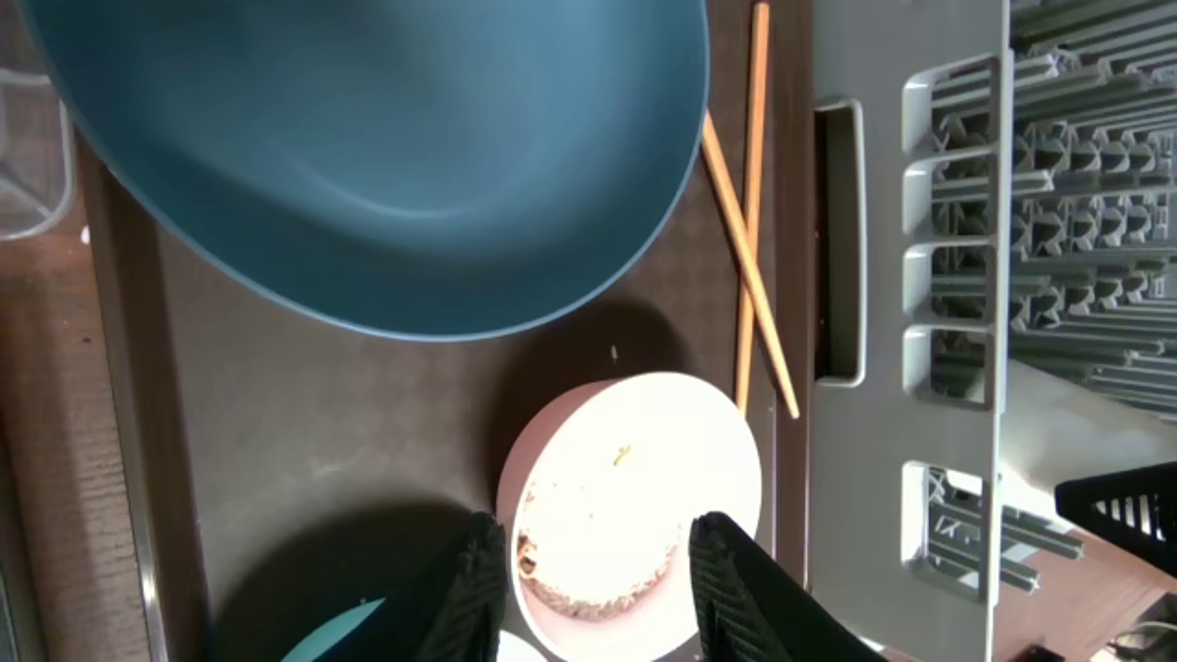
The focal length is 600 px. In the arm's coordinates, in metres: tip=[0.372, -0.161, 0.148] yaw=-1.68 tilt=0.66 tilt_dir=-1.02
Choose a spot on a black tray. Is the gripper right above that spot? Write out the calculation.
Black tray: at (317, 434)
Spot straight below the gripper: (379, 395)
Gap right in the image ≈ -0.022 m
Gap up in the image ≈ -0.012 m
Image right, in the arm's axes = (cos(yaw), sin(yaw)) = (cos(-1.68), sin(-1.68)) = (-0.109, -0.994)
Image up, in the arm's axes = (-sin(yaw), cos(yaw)) = (0.994, -0.109)
Move = gap right × image right + gap up × image up = -0.022 × (-0.109, -0.994) + (-0.012) × (0.994, -0.109) = (-0.010, 0.023) m
Goal = tip + move = (0.372, -0.161) + (-0.010, 0.023) = (0.362, -0.138) m
Length of the move = √((-0.010)² + 0.023²) = 0.025 m
Lined up (within 0.02 m)? 0.025 ≥ 0.02, so no
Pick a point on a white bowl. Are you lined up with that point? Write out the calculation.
White bowl: at (659, 412)
Spot straight below the gripper: (379, 395)
Gap right in the image ≈ 0.114 m
Gap up in the image ≈ -0.013 m
Image right, in the arm's axes = (cos(yaw), sin(yaw)) = (cos(-1.68), sin(-1.68)) = (-0.109, -0.994)
Image up, in the arm's axes = (-sin(yaw), cos(yaw)) = (0.994, -0.109)
Move = gap right × image right + gap up × image up = 0.114 × (-0.109, -0.994) + (-0.013) × (0.994, -0.109) = (-0.025, -0.112) m
Goal = tip + move = (0.372, -0.161) + (-0.025, -0.112) = (0.347, -0.273) m
Length of the move = √((-0.025)² + (-0.112)²) = 0.115 m
Lined up (within 0.02 m)? 0.115 ≥ 0.02, so no
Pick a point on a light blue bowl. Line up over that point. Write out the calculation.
Light blue bowl: at (414, 157)
Spot straight below the gripper: (379, 395)
Gap right in the image ≈ 0.013 m
Gap up in the image ≈ 0.089 m
Image right, in the arm's axes = (cos(yaw), sin(yaw)) = (cos(-1.68), sin(-1.68)) = (-0.109, -0.994)
Image up, in the arm's axes = (-sin(yaw), cos(yaw)) = (0.994, -0.109)
Move = gap right × image right + gap up × image up = 0.013 × (-0.109, -0.994) + 0.089 × (0.994, -0.109) = (0.087, -0.023) m
Goal = tip + move = (0.372, -0.161) + (0.087, -0.023) = (0.459, -0.184) m
Length of the move = √(0.087² + (-0.023)²) = 0.090 m
Lined up to begin with (within 0.02 m)? 0.090 ≥ 0.02, so no
